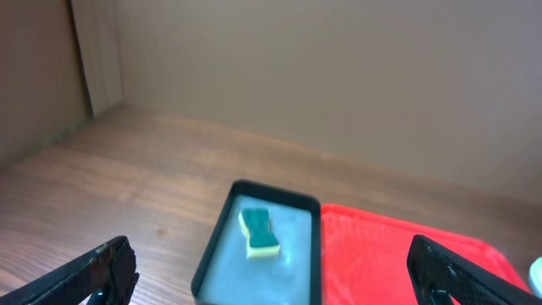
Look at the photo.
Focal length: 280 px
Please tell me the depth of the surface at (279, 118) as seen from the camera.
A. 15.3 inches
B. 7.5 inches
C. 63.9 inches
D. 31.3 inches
D
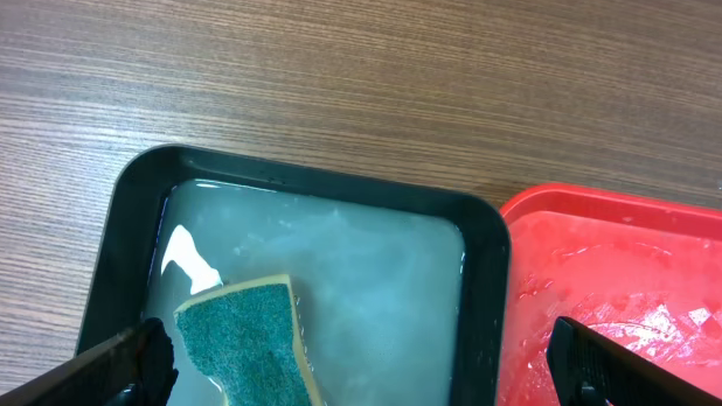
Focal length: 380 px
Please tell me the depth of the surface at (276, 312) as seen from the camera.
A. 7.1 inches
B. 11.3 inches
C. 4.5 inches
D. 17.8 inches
A
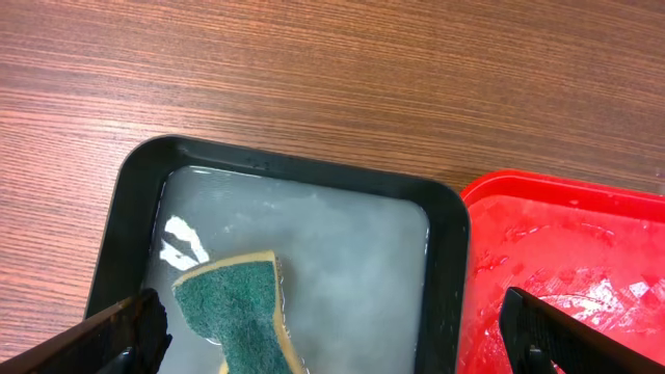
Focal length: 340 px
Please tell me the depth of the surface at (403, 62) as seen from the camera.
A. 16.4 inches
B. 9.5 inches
B
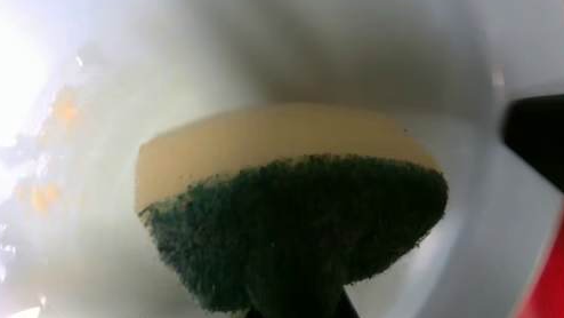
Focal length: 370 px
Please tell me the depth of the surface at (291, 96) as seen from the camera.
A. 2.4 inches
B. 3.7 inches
B
